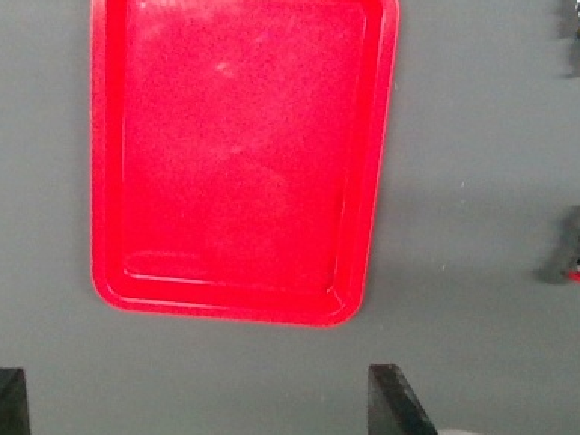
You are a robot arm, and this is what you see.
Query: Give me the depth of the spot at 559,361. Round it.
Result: It's roughly 0.64 m from the lens.
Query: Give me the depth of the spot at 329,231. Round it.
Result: It's roughly 0.58 m from the lens.
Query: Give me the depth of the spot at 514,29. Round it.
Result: It's roughly 0.53 m from the lens.
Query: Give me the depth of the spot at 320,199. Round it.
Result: It's roughly 0.57 m from the lens.
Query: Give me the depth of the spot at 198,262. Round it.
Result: It's roughly 0.59 m from the lens.
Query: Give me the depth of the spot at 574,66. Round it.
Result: It's roughly 0.54 m from the lens.
